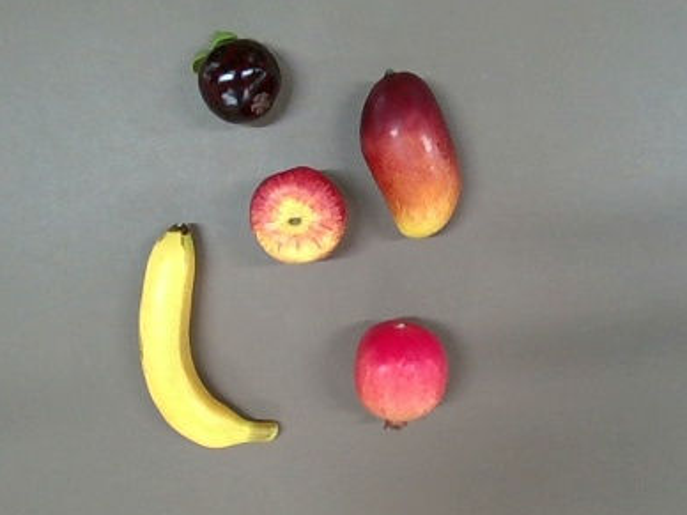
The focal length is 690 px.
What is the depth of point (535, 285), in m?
0.568
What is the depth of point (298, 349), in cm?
57.7
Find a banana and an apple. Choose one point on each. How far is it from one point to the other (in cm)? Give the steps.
Banana: at (188, 406), depth ≈ 54.6 cm
Apple: at (298, 206), depth ≈ 49.5 cm
Gap in the image plane ≈ 17.8 cm
Depth gap = 54.6 - 49.5 = 5.1 cm
Distance = √(gap in the image plane² + depth gap²) = √(17.8² + 5.1²) = 18.5 cm
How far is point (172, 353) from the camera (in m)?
0.542
